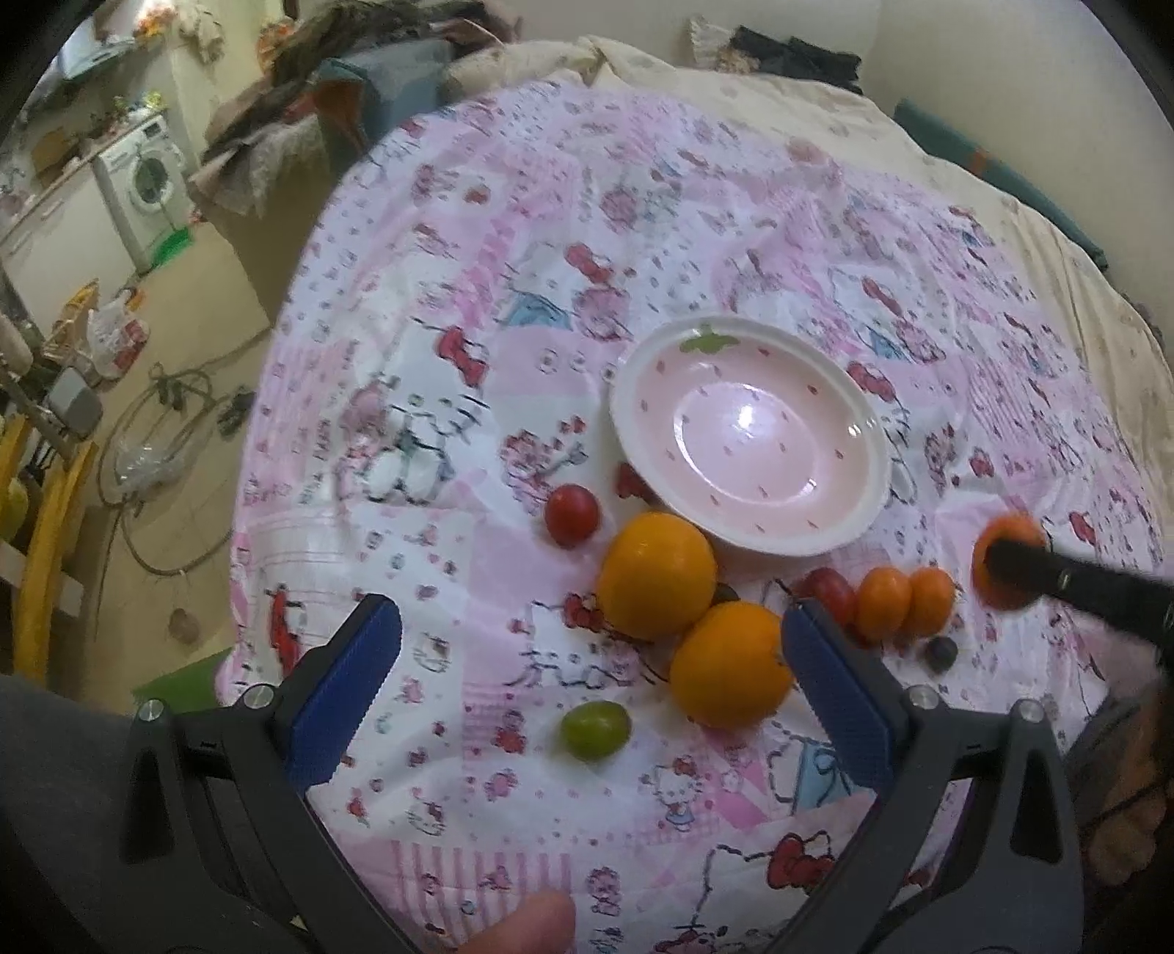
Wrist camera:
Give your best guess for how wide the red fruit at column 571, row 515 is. 3.1 cm
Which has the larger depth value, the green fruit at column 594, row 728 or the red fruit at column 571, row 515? the red fruit
